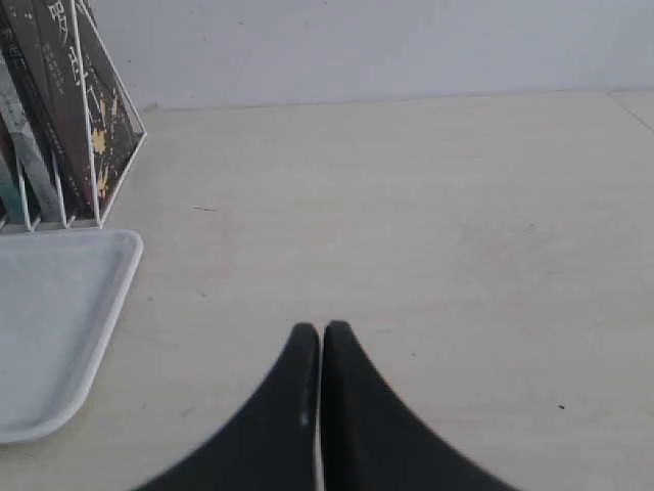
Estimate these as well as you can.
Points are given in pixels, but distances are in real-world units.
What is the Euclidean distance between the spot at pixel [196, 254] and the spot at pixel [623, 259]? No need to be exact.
34 centimetres.
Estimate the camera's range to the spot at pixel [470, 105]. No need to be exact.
64 centimetres.
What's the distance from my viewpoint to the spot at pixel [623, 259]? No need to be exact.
39 centimetres.
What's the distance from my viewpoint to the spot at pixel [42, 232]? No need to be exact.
44 centimetres.
